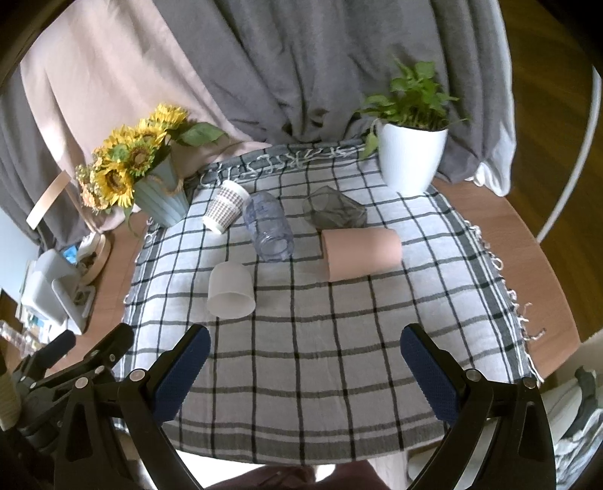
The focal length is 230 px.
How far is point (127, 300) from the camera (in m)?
0.389
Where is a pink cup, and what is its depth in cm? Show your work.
Location: (354, 252)
Endpoints: (360, 228), (365, 275)
Size in the image = sqrt((365 - 360)^2 + (275 - 228)^2) = 47 px
Real size: about 6.5 cm
Depth = focal length * real size / size in the image = 230 * 6.5 / 47 = 31.8 cm
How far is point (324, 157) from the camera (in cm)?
53.9
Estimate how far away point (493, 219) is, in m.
0.371
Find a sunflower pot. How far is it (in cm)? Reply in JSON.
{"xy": [160, 196], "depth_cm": 42.6}
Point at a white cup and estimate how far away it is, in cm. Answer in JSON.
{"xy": [231, 298], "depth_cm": 30.8}
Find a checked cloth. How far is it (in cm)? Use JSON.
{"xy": [308, 380], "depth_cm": 26.7}
